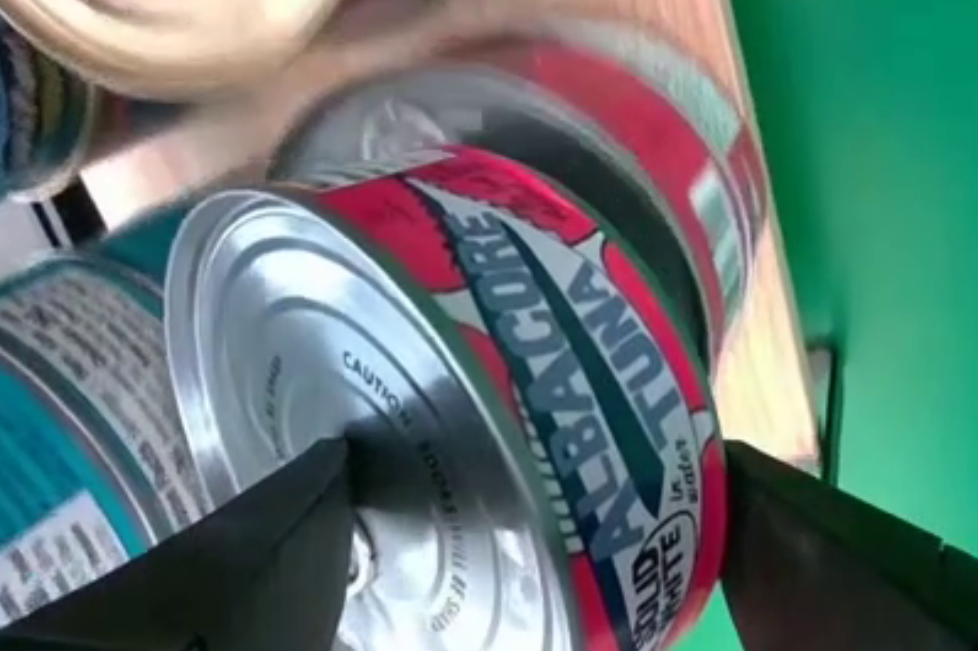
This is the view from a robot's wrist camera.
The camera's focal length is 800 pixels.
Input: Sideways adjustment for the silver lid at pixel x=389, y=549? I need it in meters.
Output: 0.020 left
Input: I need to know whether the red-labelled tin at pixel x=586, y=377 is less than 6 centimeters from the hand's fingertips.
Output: yes
